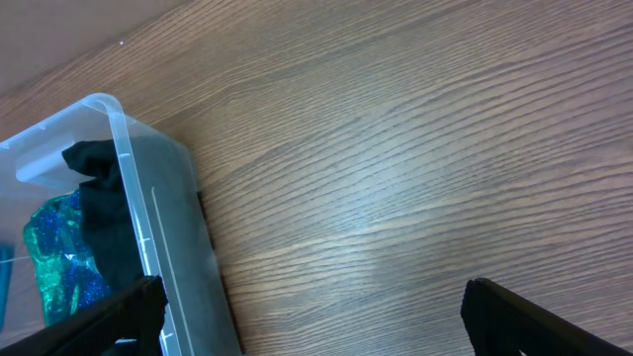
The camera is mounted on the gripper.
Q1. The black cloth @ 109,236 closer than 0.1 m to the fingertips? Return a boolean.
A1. false

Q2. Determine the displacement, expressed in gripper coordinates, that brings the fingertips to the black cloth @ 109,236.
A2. 0.224 m left; 0.132 m down; 0.215 m forward

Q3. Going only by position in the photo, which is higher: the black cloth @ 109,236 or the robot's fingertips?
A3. the black cloth @ 109,236

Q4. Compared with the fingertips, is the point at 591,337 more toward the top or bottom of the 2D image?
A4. bottom

